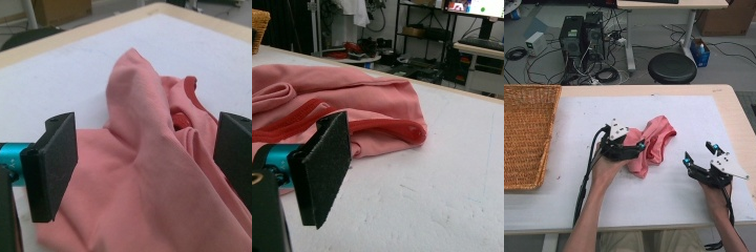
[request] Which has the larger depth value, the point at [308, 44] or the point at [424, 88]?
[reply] The point at [308, 44]
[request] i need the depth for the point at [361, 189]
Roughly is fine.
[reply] About 0.18 m
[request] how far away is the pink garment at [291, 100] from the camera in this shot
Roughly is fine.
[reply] About 0.22 m
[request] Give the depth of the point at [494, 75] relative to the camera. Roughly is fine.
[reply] About 1.62 m
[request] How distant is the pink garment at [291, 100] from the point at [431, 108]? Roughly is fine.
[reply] About 0.20 m
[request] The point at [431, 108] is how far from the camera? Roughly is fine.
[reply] About 0.33 m
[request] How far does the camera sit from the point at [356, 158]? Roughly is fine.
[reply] About 0.22 m
